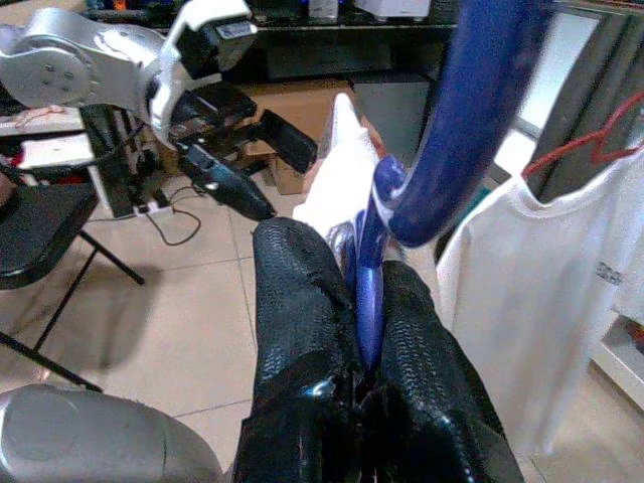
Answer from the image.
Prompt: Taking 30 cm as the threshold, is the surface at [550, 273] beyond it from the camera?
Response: Yes

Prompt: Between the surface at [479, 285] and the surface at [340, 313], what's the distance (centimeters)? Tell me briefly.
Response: The distance is about 46.6 cm.

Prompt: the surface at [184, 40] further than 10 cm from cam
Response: Yes

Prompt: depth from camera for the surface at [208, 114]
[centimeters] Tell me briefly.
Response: The depth is 27.4 cm.

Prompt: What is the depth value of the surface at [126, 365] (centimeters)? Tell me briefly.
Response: It's about 100.6 cm away.

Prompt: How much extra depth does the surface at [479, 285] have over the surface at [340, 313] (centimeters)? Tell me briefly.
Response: Roughly 42.3 cm.

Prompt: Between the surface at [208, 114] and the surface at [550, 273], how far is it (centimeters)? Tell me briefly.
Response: That's roughly 43.5 cm.

